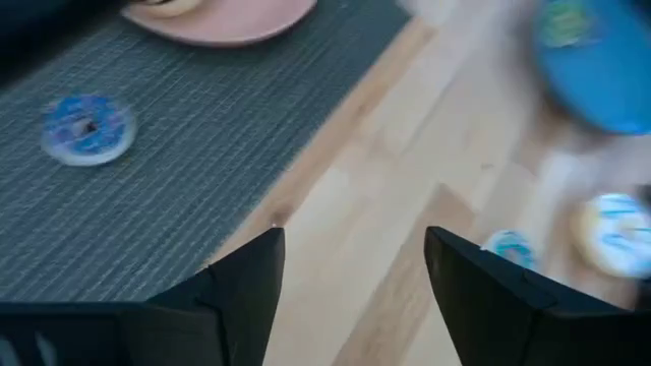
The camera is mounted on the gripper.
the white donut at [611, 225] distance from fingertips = 0.322m
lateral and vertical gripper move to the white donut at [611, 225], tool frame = 0.255m right, 0.083m down
